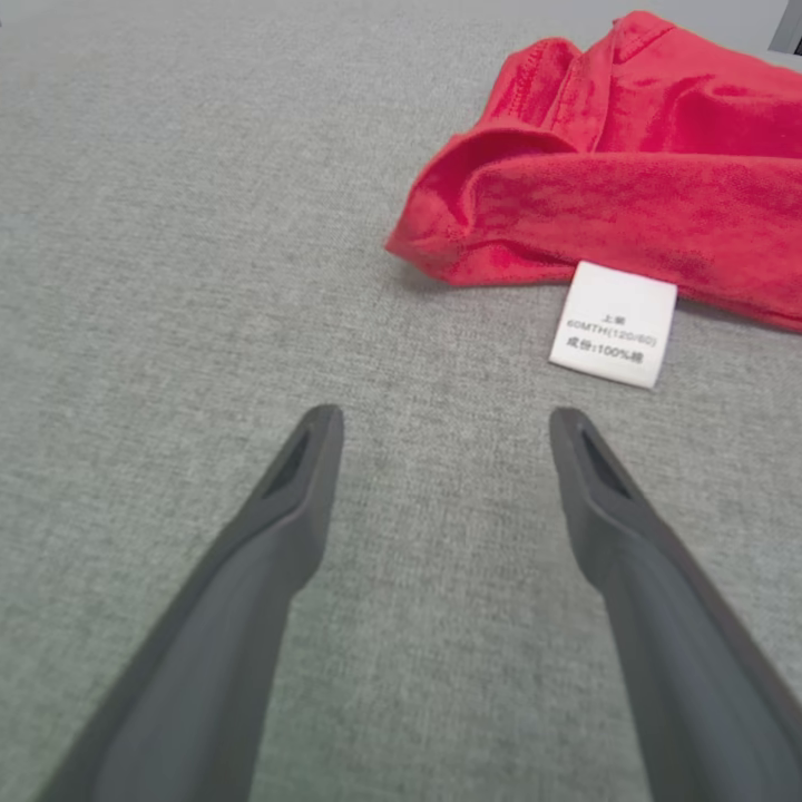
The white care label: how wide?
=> The white care label is approximately 2.7 centimetres in width.
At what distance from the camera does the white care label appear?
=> Seen from the camera, the white care label lies at a depth of 13.7 centimetres.
